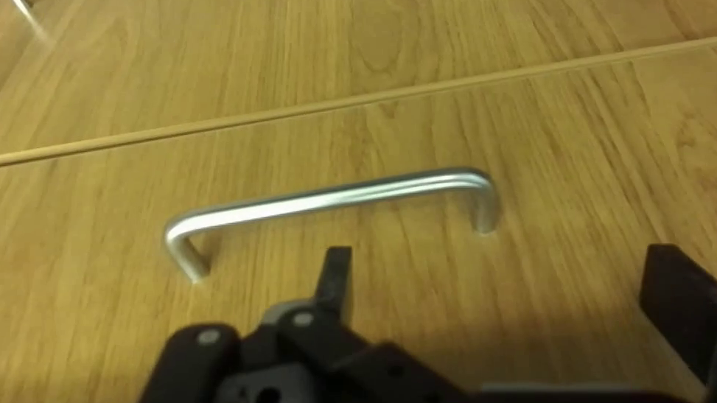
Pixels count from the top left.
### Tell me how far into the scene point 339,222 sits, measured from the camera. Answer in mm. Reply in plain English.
The depth is 200 mm.

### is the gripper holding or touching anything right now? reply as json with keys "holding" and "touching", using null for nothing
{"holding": null, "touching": null}

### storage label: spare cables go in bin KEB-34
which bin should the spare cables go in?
bin KEB-34

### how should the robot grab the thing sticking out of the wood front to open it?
grip the middle of the bar, pull gently

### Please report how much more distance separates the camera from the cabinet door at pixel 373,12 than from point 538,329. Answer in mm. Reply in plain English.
Roughly 124 mm farther from the camera.

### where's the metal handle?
the metal handle is on the wooden panel, next to the seam between two panels.

